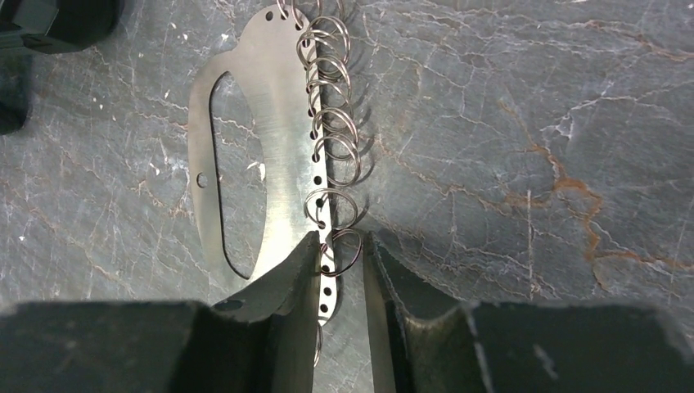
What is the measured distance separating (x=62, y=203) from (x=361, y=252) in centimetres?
21.5

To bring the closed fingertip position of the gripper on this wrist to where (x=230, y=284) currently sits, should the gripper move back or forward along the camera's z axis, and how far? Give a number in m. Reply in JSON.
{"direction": "forward", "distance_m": 0.036}

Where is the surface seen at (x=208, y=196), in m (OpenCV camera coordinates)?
(-0.072, -0.001, 0.187)

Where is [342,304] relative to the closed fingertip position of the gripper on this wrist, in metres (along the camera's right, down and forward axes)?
(0.000, 0.032, 0.012)

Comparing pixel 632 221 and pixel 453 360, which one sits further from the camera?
pixel 632 221

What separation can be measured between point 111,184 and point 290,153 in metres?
0.129

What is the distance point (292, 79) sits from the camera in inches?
6.35

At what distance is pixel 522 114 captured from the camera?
0.127 m

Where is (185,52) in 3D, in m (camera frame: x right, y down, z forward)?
(-0.084, -0.076, 0.185)

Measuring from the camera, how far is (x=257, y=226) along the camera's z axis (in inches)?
6.94

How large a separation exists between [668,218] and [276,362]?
0.131 meters

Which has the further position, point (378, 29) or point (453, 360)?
point (378, 29)

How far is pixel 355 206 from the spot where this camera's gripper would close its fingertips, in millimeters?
15

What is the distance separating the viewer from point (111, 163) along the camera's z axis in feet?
0.704

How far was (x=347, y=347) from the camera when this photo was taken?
0.162 m

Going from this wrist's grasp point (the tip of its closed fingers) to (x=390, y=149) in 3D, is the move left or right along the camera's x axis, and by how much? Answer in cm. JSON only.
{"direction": "right", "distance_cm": 2.0}

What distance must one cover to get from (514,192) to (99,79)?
238 millimetres

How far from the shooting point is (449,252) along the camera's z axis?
14.1 cm

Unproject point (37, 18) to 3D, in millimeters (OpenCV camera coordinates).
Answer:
(-143, -83, 163)

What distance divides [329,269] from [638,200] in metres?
0.118

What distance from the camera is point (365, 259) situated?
11.9 cm

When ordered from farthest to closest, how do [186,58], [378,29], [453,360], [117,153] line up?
[117,153]
[186,58]
[378,29]
[453,360]

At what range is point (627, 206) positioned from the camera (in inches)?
4.62

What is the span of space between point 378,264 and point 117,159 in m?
0.188

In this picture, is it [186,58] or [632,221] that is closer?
[632,221]

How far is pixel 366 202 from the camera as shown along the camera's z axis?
0.502 ft

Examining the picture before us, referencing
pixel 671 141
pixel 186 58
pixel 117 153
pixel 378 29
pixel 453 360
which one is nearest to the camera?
pixel 453 360
